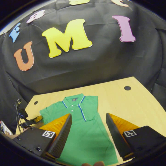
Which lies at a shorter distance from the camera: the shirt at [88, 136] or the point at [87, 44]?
I'd say the shirt at [88, 136].
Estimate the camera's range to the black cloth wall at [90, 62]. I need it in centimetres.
Looks like 53.7 centimetres.
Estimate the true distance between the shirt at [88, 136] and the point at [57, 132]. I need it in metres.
About 0.293 metres, straight-line.
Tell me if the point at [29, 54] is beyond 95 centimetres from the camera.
no
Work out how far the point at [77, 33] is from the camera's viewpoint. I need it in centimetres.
Depth: 42.6 centimetres.
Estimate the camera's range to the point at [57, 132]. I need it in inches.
About 2.9 inches from the camera.
